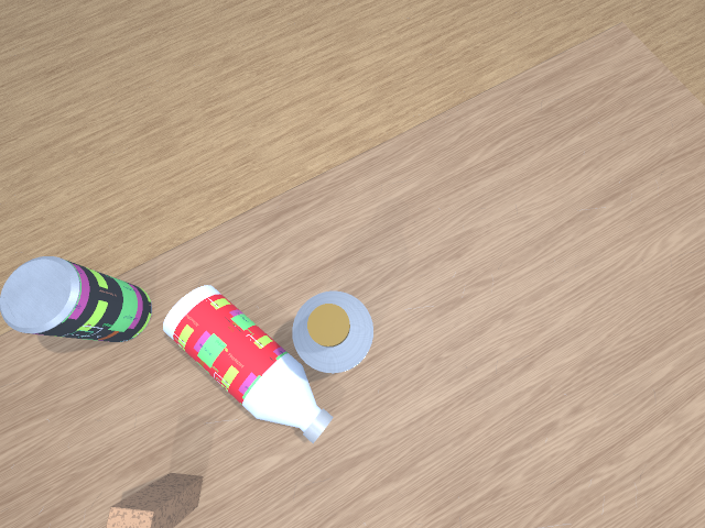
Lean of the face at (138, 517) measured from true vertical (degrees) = 89
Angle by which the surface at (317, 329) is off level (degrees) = 0
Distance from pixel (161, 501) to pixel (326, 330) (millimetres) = 210
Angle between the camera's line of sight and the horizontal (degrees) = 74
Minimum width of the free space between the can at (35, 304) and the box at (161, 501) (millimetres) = 147
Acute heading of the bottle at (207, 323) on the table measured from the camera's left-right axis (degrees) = 39
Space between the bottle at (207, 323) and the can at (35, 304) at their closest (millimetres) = 40
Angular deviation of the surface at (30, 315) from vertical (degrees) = 90
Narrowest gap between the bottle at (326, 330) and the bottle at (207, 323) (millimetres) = 11
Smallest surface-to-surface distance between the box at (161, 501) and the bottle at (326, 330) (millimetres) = 159
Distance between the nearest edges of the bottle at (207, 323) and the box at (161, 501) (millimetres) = 84
